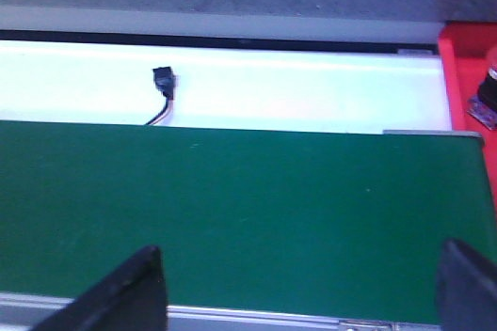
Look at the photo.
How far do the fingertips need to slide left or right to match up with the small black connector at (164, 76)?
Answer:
5.9 inches to the left
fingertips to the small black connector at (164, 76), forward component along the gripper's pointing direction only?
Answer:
15.6 inches
